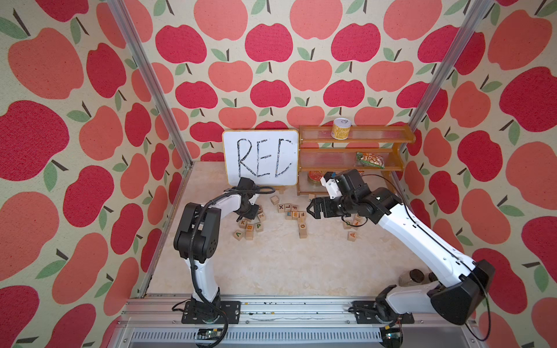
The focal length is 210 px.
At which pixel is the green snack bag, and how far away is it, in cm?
(371, 159), 95.5 cm
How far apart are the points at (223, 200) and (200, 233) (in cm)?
13.0
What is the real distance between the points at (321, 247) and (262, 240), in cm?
25.6
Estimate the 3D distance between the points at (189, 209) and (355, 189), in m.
0.434
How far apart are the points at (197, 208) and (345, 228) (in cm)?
67.4
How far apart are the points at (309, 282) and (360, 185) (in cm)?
46.6
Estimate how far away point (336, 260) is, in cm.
87.3
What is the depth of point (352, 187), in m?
0.567
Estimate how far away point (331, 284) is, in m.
0.819
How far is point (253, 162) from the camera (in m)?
1.003
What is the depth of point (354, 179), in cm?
56.3
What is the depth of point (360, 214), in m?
0.554
